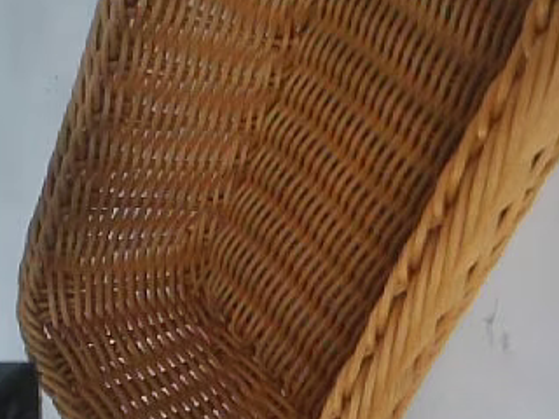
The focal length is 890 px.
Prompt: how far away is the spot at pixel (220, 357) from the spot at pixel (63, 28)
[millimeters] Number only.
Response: 245

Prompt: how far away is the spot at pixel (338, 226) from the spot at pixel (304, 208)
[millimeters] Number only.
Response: 20

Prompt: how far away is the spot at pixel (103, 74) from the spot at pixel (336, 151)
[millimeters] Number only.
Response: 96

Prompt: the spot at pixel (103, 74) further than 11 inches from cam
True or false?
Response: True

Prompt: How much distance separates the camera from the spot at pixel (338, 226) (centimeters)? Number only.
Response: 36.4

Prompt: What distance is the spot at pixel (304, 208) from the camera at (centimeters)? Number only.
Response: 37.8

